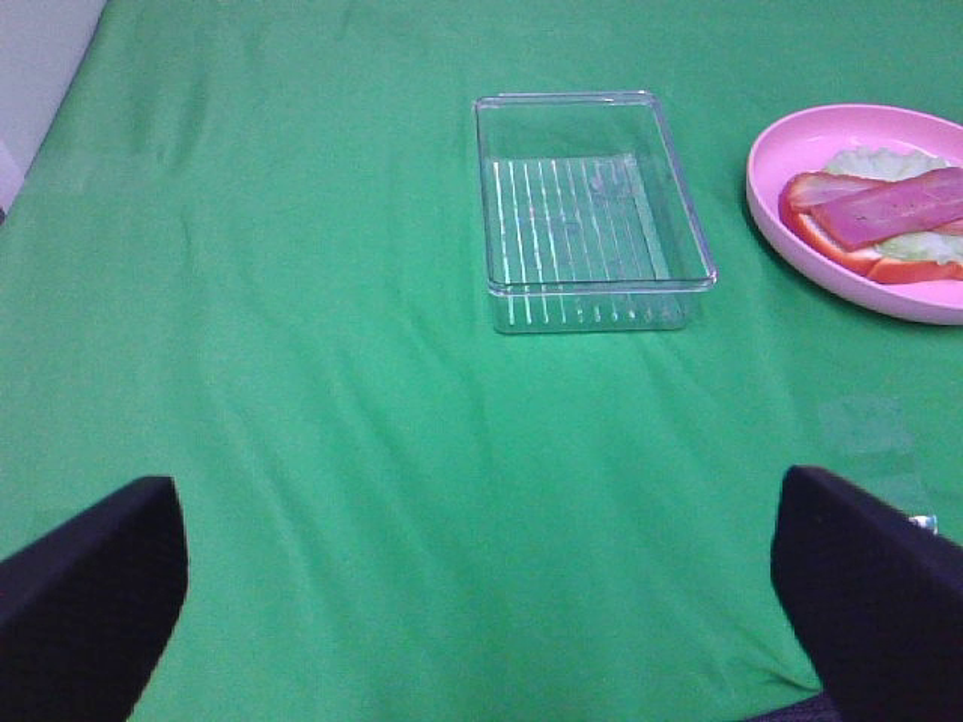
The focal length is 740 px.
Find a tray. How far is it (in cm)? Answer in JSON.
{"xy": [596, 286], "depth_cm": 43.0}
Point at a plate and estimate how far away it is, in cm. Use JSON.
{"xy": [843, 286], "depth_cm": 46.6}
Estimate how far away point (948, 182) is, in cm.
51.2
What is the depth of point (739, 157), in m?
0.578
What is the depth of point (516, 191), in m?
0.547
